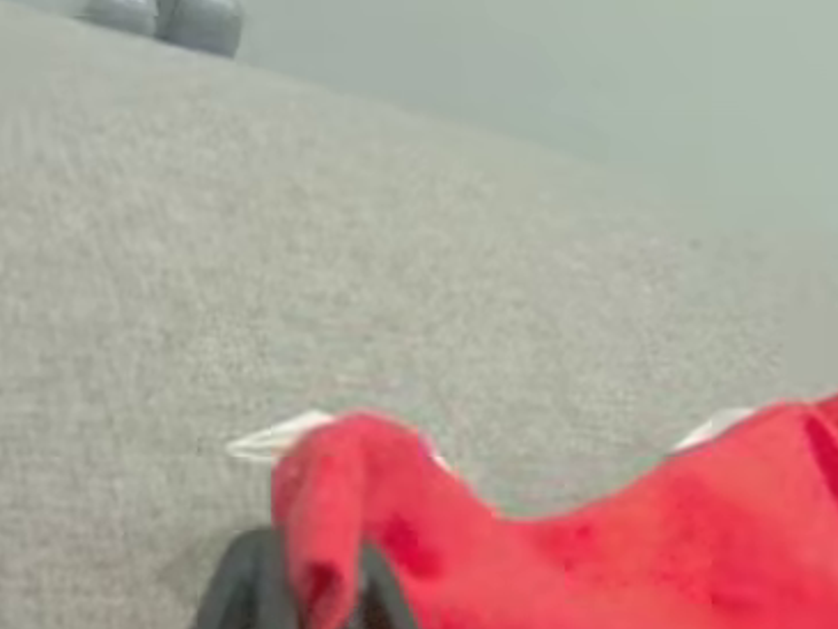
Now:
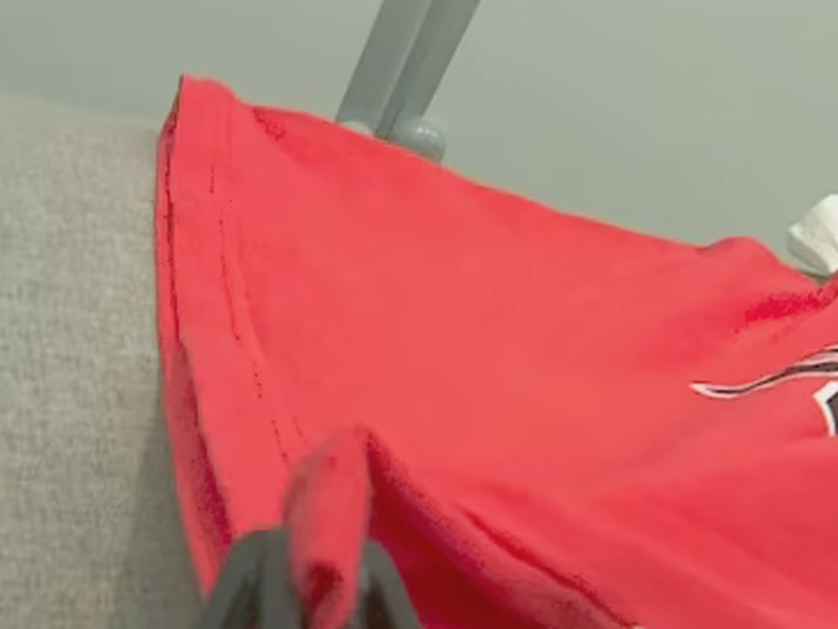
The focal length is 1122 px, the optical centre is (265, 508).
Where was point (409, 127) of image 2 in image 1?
out of view
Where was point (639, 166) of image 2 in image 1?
[465, 51]
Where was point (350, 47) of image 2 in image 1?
out of view
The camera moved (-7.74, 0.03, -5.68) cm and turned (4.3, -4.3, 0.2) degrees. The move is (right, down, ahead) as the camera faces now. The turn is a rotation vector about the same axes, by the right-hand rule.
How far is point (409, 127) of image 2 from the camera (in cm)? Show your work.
Same point in image 1: out of view, so can't triangulate
Depth ~ 67.3 cm
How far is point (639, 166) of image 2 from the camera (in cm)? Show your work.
Same point in image 1: (465, 51)
Lens distortion: small
With the camera's turn undone = (465, 51) rotated by (-4.3, 4.3, -0.2) degrees = (545, 139)
Disparity in x = 545 - 639 = -94 px
Pixels from centre = 545 - 265 = 280 px
Depth = (focal length * move right - pixels from centre * move ahead) / disparity = (1122 * (-7.74) - 280 * (-5.68)) / (-94) = (-8684.28 - (-1590.4)) / (-94) = -7093.88 / (-94) = 75.5 cm
